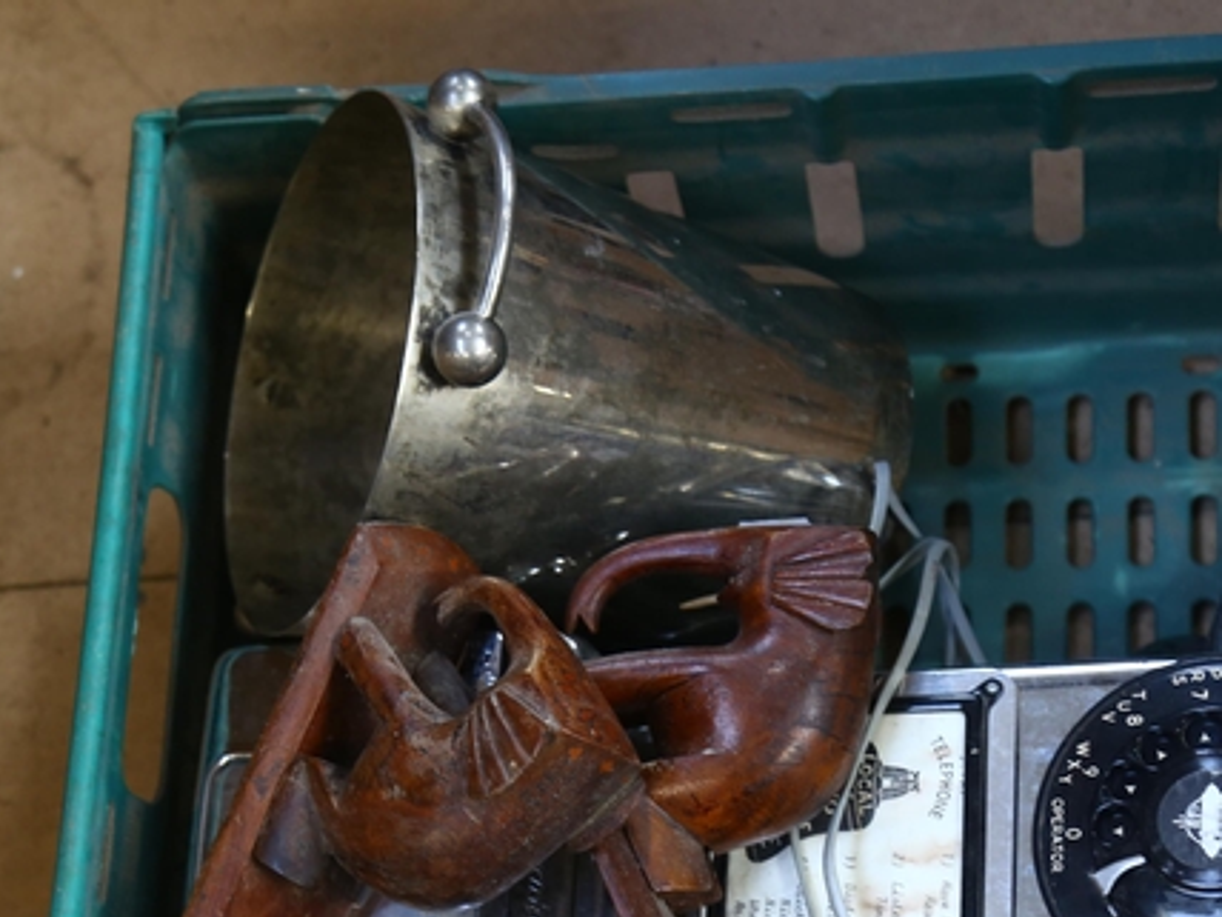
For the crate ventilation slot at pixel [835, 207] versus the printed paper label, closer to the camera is the printed paper label.
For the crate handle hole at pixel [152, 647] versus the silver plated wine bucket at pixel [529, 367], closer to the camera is the silver plated wine bucket.
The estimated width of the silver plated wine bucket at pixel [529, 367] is 0.22 m.
